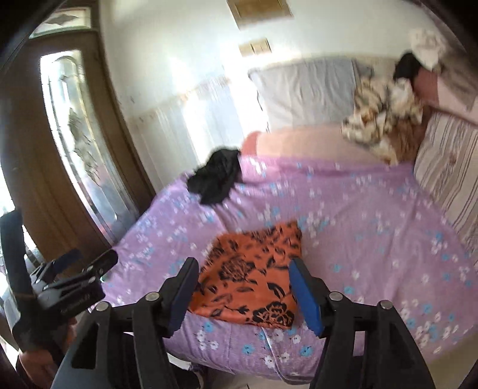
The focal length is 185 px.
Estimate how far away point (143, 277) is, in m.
0.510
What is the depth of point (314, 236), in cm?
49.9
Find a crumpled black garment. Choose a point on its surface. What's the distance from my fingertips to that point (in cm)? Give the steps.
Where the fingertips would meet: at (243, 261), depth ≈ 12.9 cm
Crumpled black garment: at (216, 179), depth ≈ 85.0 cm
Ahead = object depth - fingertip depth = 85.0 - 12.9 = 72.1 cm
Right of the fingertips ≈ -11.9 cm
Down from the fingertips ≈ -18.2 cm
Straight-line distance = √(ahead² + right² + down²) = √(72.1² + (-11.9)² + (-18.2)²) = 75.3 cm
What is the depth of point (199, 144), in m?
1.184
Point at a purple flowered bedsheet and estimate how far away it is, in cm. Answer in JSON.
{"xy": [374, 233], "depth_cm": 42.2}
